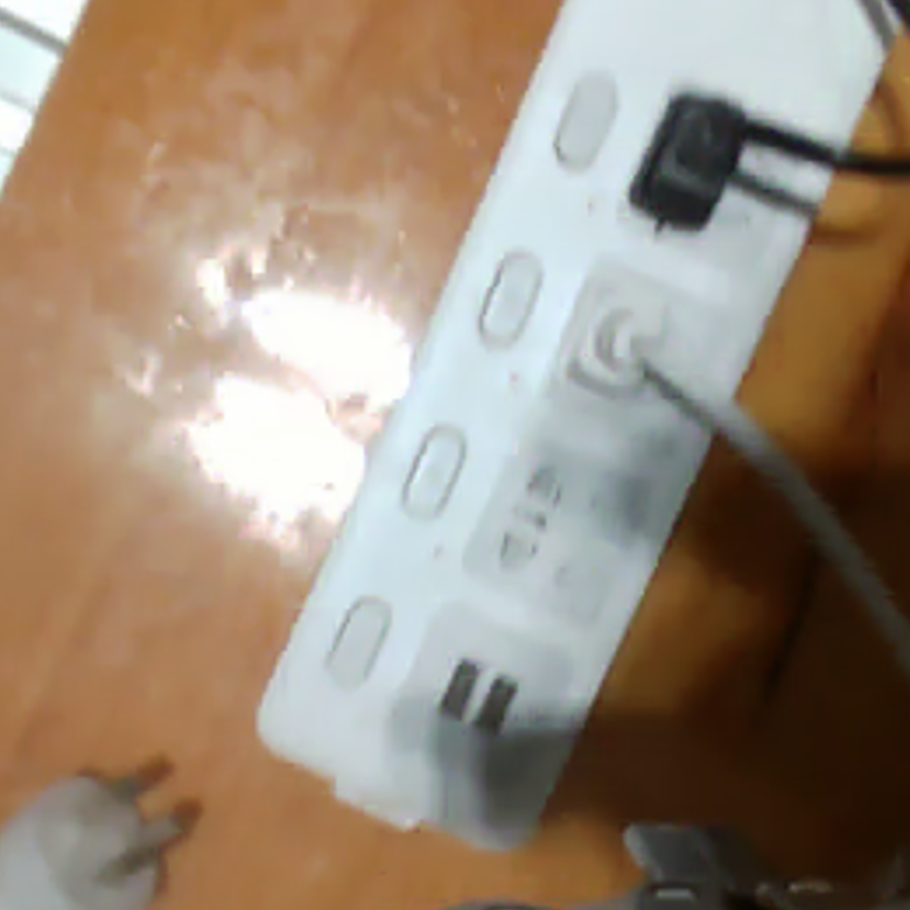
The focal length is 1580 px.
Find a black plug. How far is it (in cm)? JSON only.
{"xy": [691, 162], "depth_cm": 33.3}
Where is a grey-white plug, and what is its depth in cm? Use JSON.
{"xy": [78, 845], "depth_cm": 36.9}
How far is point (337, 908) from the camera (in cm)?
39.7
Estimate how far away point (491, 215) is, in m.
0.353
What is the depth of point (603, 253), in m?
0.353
